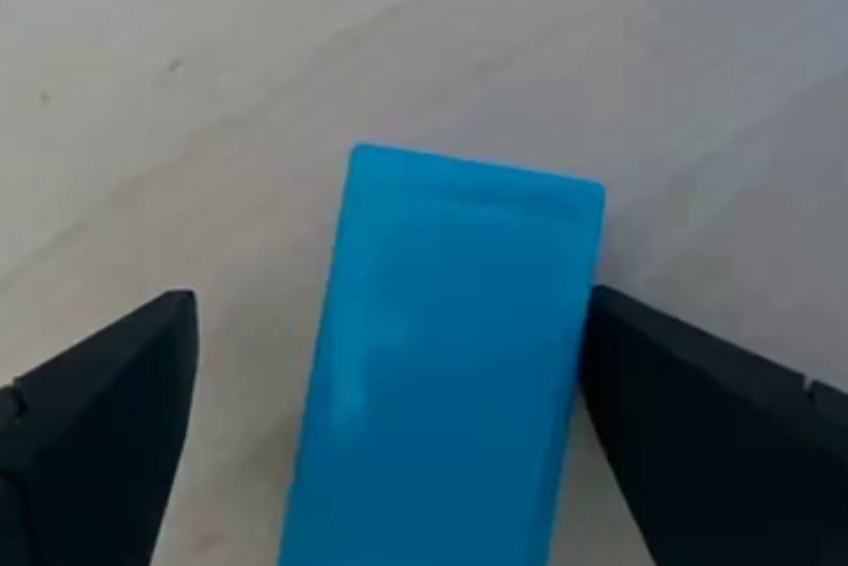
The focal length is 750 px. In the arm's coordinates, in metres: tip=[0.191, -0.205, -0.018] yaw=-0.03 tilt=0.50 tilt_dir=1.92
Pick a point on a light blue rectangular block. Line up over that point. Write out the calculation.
Light blue rectangular block: pixel (418, 519)
Where the gripper would land: (398, 320)
Error right in the picture ≈ 0.004 m
Error up in the picture ≈ -0.023 m
Picture right, in the arm's axes = (cos(yaw), sin(yaw)) = (cos(-0.03), sin(-0.03)) = (1.000, -0.030)
Picture up, in the arm's axes = (-sin(yaw), cos(yaw)) = (0.030, 1.000)
Move = error right × picture right + error up × picture up = 0.004 × (1.000, -0.030) + (-0.023) × (0.030, 1.000) = (0.003, -0.023) m
Target = tip + move = (0.191, -0.205) + (0.003, -0.023) = (0.194, -0.228) m
Distance to move = √(0.003² + (-0.023)²) = 0.023 m
Lined up before moving (within 0.02 m)? 0.023 ≥ 0.02, so no
